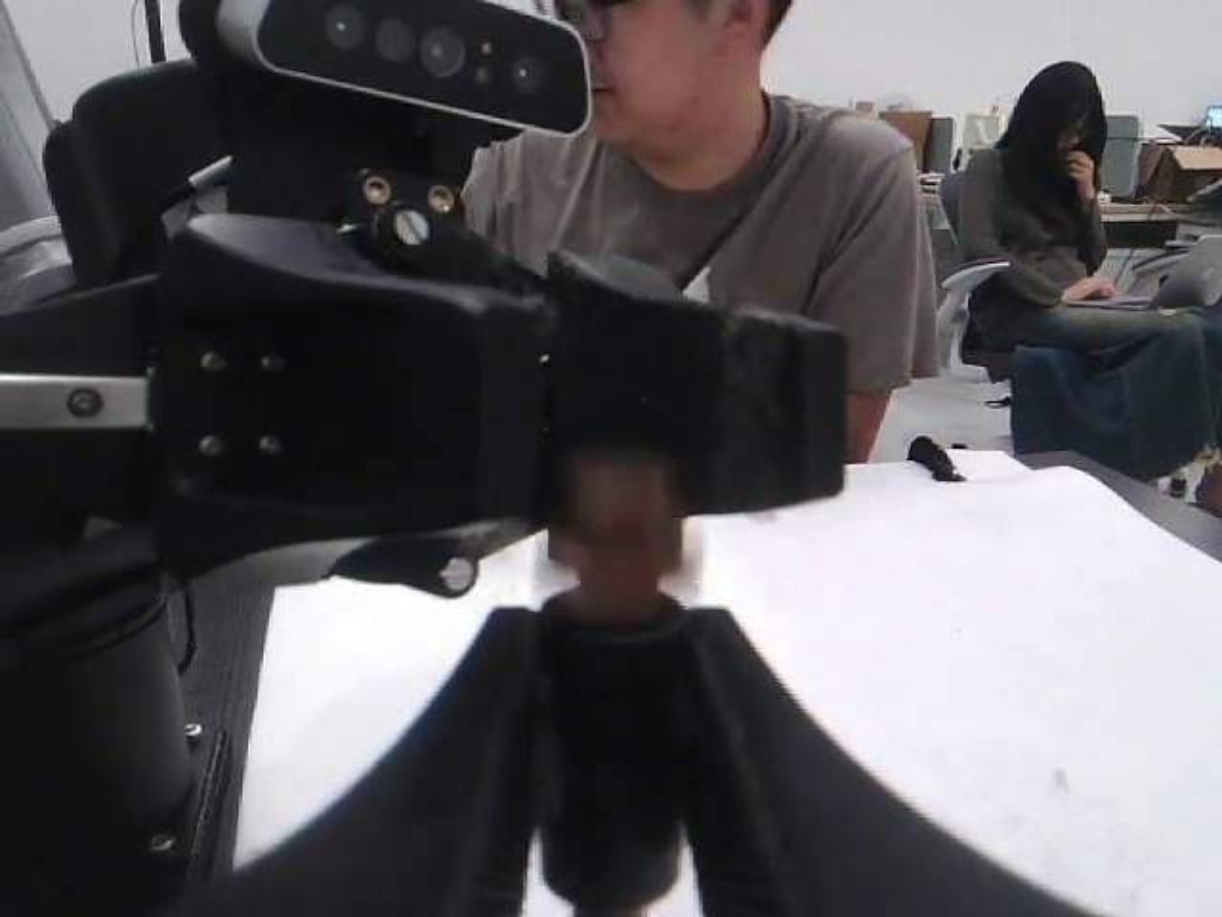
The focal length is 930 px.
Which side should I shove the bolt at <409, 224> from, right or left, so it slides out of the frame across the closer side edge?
right

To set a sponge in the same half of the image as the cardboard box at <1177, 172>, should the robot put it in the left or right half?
right

